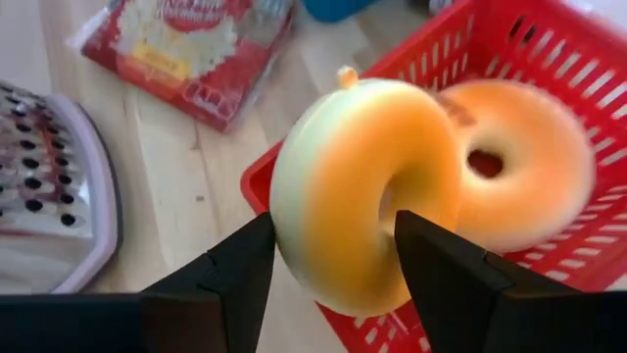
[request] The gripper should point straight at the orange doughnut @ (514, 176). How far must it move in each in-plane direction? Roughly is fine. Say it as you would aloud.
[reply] Eight centimetres right, one centimetre up
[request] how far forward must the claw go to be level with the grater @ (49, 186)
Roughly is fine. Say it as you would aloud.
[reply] Six centimetres
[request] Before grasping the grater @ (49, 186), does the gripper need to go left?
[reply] Yes
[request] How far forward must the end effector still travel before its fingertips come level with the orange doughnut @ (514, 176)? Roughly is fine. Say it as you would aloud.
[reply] Three centimetres
